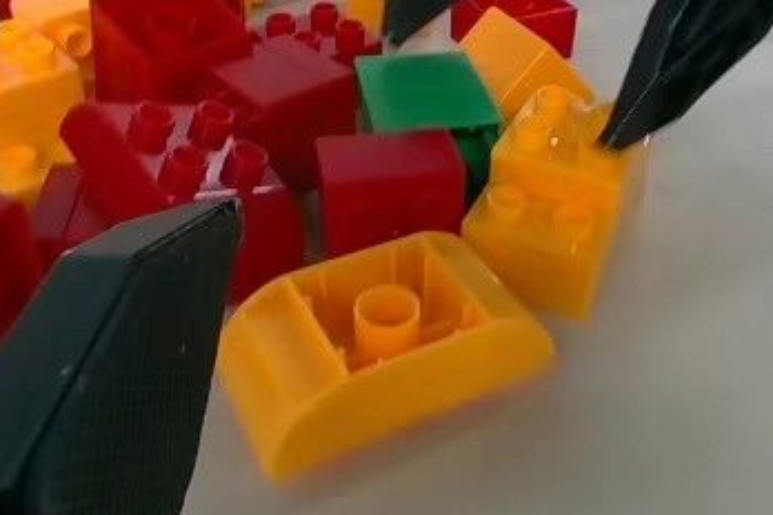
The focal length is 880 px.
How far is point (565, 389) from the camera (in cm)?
18.6
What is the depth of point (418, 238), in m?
0.180
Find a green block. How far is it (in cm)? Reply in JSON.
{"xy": [427, 89], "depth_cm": 21.2}
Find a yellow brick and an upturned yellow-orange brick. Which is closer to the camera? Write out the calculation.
Yellow brick: pixel (551, 209), depth ≈ 19.2 cm
Upturned yellow-orange brick: pixel (380, 338), depth ≈ 15.7 cm
Depths: 15.7 < 19.2
Answer: upturned yellow-orange brick
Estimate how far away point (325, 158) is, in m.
0.189
